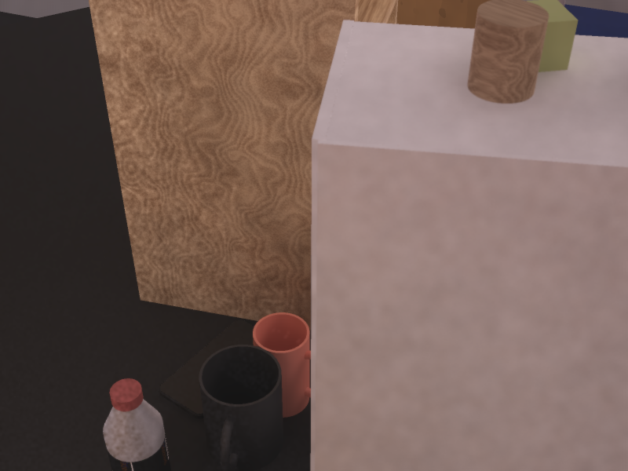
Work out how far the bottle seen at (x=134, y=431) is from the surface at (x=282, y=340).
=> approx 9.7 inches
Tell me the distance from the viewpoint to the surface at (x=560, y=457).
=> 23.5 inches.
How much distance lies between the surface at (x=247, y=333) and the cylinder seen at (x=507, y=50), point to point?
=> Straight line: 26.6 inches.
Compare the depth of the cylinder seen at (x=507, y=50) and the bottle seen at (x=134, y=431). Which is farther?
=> Probably the bottle.
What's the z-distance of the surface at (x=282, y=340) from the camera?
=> That's 38.7 inches.
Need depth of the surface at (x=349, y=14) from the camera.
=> 31.8 inches from the camera.
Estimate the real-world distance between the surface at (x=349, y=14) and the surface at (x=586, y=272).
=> Around 16.4 inches, point to point.
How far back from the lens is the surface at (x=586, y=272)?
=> It's roughly 19.3 inches from the lens.
